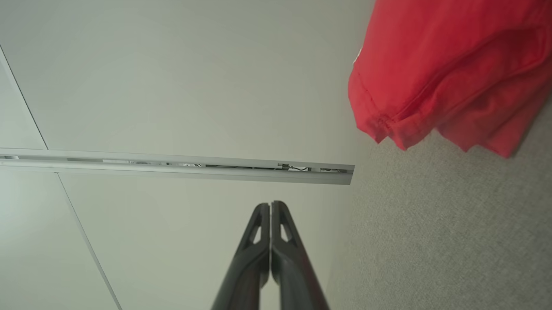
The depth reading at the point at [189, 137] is 77.2 centimetres.
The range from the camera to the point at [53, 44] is 67.4 centimetres.
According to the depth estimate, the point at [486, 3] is 14.0 centimetres from the camera.
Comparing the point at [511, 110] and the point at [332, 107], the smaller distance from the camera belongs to the point at [511, 110].
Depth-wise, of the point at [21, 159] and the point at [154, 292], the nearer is the point at [21, 159].
